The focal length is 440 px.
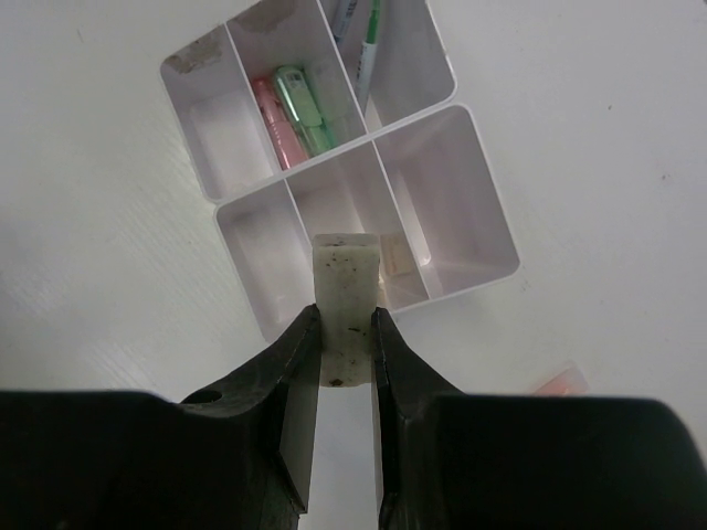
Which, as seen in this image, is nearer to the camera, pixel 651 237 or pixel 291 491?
pixel 291 491

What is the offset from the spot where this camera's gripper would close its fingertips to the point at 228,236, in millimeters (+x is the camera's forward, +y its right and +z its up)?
(138, -84, 36)

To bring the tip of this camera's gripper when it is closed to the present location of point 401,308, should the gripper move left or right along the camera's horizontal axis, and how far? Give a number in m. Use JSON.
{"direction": "right", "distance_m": 0.027}

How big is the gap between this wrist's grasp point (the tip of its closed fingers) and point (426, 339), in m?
0.219

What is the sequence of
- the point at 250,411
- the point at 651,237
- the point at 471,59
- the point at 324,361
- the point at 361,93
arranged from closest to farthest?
1. the point at 250,411
2. the point at 324,361
3. the point at 361,93
4. the point at 471,59
5. the point at 651,237

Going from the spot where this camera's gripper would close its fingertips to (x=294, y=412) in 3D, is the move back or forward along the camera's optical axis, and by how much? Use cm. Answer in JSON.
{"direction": "back", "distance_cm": 7.0}

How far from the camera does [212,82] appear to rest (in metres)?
0.304

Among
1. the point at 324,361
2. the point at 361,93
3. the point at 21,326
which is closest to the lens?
the point at 324,361

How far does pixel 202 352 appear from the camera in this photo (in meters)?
0.327

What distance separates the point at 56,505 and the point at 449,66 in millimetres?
232

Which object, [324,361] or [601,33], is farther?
[601,33]

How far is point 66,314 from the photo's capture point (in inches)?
12.31

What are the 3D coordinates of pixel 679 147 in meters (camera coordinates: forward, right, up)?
(0.397, 0.294, 0.106)

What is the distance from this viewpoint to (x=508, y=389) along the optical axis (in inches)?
14.41

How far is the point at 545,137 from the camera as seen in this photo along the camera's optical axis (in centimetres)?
37.5

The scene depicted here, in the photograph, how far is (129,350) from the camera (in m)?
0.319

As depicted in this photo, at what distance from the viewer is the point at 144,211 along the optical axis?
32.2 centimetres

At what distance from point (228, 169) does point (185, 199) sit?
1.56 inches

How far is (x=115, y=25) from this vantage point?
1.050 ft

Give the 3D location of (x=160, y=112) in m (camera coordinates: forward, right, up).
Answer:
(0.325, -0.153, 0.113)

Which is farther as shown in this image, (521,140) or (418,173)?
(521,140)

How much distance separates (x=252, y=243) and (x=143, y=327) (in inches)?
4.01

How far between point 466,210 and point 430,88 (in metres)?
0.073

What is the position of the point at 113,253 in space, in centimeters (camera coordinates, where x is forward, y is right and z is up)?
(31.8, -18.5, 0.6)

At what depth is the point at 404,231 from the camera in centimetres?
23.6

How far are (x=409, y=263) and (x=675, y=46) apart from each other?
1.185ft

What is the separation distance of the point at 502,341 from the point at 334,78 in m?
0.247
